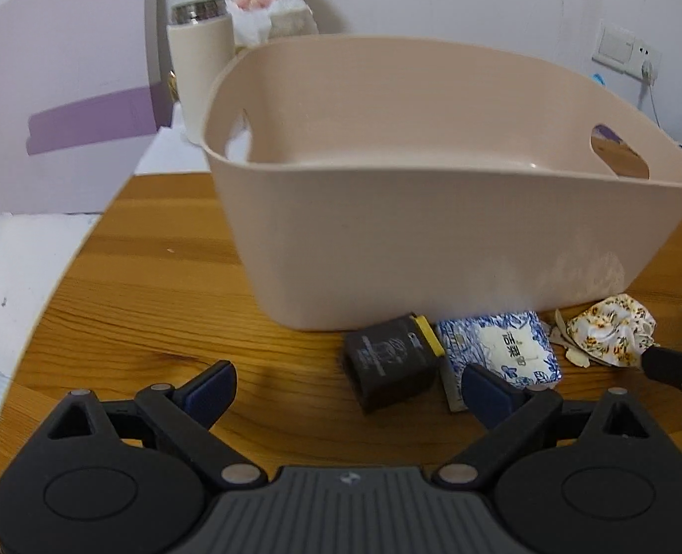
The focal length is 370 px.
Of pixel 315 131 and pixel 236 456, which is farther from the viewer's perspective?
pixel 315 131

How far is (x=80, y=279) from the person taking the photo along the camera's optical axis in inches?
9.40

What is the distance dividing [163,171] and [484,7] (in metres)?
0.56

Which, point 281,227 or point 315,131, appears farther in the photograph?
point 315,131

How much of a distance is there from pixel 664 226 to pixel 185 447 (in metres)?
0.25

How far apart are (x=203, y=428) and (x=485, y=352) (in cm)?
14.9

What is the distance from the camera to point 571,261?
16.4 cm

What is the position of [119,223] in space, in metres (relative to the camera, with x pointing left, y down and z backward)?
(0.194, -0.047, -0.281)

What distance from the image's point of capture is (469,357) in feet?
0.58

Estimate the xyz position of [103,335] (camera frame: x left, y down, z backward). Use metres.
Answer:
(0.158, 0.039, -0.207)

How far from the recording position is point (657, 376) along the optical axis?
0.14 metres

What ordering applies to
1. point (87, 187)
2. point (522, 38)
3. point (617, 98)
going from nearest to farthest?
point (617, 98), point (522, 38), point (87, 187)

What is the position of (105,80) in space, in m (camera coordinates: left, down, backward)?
(0.422, -0.349, -0.490)

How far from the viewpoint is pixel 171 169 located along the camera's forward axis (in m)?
0.33

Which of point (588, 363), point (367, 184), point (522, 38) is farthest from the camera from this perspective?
point (522, 38)

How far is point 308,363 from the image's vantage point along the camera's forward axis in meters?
0.20

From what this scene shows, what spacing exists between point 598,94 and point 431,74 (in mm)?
152

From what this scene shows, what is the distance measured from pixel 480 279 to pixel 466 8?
562mm

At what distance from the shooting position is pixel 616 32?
1.406 ft

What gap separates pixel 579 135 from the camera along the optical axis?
0.886 feet

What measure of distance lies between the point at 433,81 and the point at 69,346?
1.146ft

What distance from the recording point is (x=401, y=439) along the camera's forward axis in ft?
0.56

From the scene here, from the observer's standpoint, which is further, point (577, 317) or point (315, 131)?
point (315, 131)
